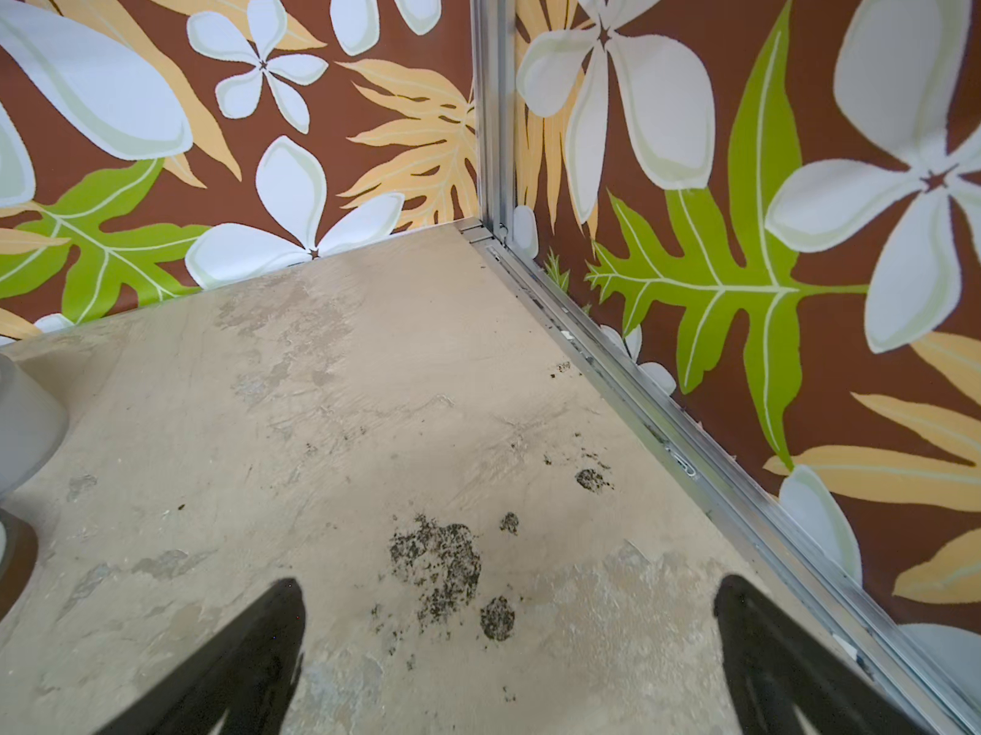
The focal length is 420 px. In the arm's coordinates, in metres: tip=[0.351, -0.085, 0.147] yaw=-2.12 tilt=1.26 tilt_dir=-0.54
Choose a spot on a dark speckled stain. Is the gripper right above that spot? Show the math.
Dark speckled stain: at (435, 559)
Where the gripper would land: (507, 710)
Error right in the picture ≈ -0.041 m
Error up in the picture ≈ 0.064 m
Picture right, in the arm's axes = (cos(yaw), sin(yaw)) = (cos(-2.12), sin(-2.12)) = (-0.522, -0.853)
Picture up, in the arm's axes = (-sin(yaw), cos(yaw)) = (0.853, -0.522)
Move = error right × picture right + error up × picture up = -0.041 × (-0.522, -0.853) + 0.064 × (0.853, -0.522) = (0.076, 0.002) m
Goal = tip + move = (0.351, -0.085) + (0.076, 0.002) = (0.427, -0.083) m
Length of the move = √(0.076² + 0.002²) = 0.076 m
Lined up (within 0.02 m)? 0.076 ≥ 0.02, so no
